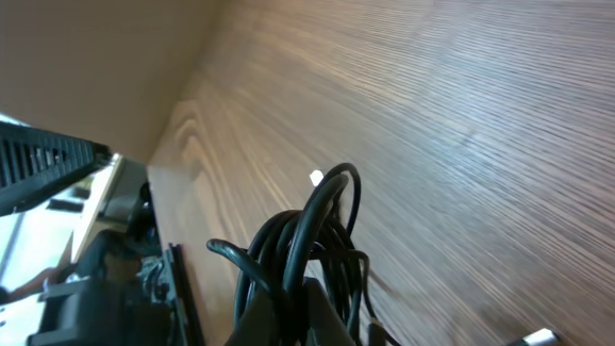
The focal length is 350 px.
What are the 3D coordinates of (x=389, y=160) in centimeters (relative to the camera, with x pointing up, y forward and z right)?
(1.1, 28.7, 6.8)

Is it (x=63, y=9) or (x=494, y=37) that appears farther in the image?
(x=63, y=9)

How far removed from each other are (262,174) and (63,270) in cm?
251.6

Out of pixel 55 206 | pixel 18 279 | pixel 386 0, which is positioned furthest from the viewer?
pixel 18 279

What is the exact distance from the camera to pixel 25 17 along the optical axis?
2.084 ft

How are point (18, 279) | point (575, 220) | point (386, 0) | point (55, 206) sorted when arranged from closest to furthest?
1. point (575, 220)
2. point (386, 0)
3. point (55, 206)
4. point (18, 279)

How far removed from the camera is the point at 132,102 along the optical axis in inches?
31.33

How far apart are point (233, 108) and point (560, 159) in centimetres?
45.9

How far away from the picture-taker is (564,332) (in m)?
0.176

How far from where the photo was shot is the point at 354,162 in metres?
0.318

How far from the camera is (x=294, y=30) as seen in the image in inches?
18.77

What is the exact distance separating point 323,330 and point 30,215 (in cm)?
277.0

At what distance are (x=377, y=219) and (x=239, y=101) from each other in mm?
349

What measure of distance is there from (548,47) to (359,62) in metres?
0.169

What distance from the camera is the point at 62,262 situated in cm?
233.7

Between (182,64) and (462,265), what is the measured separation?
2.519ft

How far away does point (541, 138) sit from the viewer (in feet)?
0.681

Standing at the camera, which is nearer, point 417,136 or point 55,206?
point 417,136

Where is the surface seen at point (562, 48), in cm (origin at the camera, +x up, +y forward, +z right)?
(7.5, 21.2, 15.4)

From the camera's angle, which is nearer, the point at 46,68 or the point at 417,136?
the point at 417,136

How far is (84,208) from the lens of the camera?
6.840 feet

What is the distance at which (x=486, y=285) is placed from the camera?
20.8 centimetres

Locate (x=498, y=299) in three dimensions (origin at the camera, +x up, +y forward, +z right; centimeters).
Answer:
(-7.2, 20.1, 10.9)
